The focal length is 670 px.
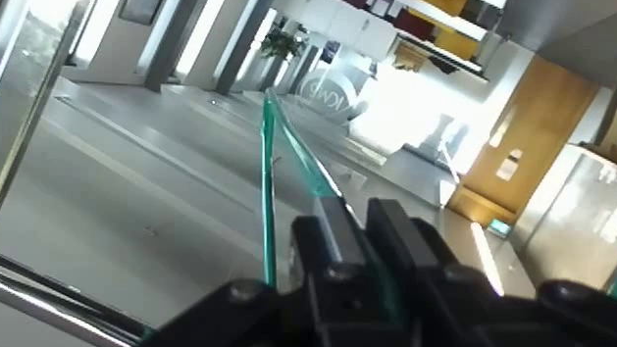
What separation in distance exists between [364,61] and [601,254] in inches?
129.58

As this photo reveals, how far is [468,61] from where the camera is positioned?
7609 mm

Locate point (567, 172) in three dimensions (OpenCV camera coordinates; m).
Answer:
(2.936, -0.023, 8.143)

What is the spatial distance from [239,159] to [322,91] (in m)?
1.967

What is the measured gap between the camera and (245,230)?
3.595 m

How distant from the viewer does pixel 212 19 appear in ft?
24.886

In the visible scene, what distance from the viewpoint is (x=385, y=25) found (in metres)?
7.884

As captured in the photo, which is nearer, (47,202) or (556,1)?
(47,202)

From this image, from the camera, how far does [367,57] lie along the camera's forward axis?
8061 mm

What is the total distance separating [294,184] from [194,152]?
1.136 metres

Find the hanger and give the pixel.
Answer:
(268, 183)

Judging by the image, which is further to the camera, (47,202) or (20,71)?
(47,202)

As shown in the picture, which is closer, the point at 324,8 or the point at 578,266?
the point at 578,266

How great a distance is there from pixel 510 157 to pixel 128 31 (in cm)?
460.2

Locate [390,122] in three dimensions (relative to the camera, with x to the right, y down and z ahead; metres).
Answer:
(0.965, -0.623, 8.244)

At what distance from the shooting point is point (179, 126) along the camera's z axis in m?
6.784

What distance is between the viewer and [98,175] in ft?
14.813

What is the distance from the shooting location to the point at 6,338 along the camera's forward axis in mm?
2373
